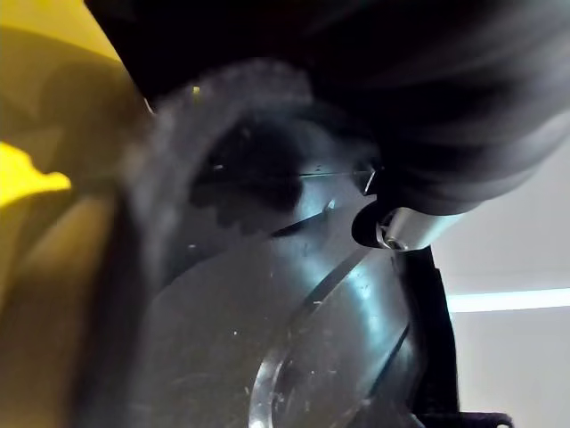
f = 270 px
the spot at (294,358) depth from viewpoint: 11.5 centimeters
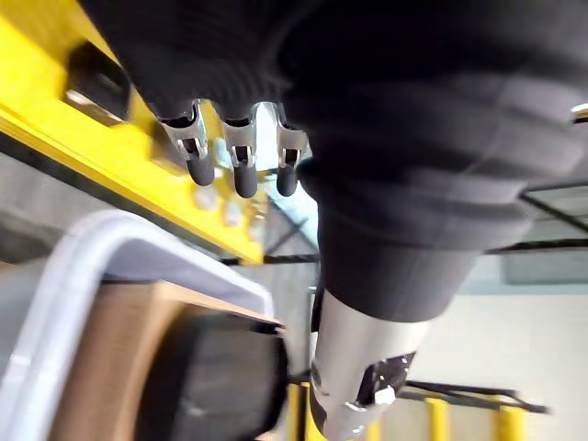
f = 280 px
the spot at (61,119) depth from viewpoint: 56.4 centimeters
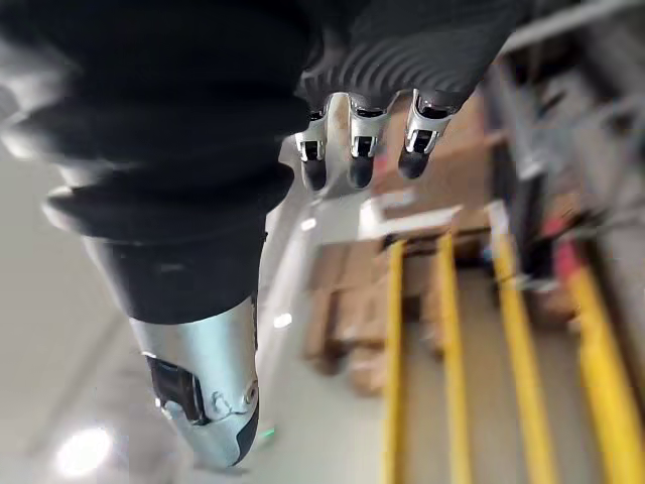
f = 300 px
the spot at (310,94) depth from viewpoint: 8.3 centimeters
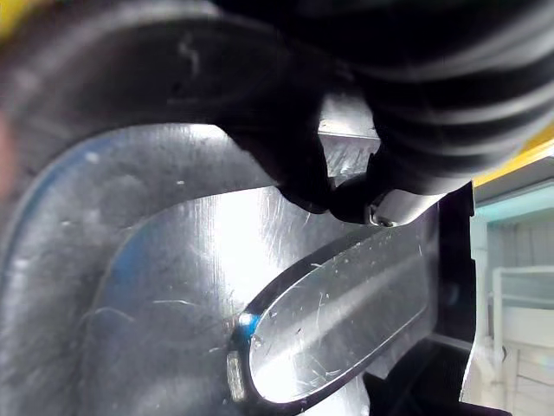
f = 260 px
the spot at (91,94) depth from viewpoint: 6.7 centimeters
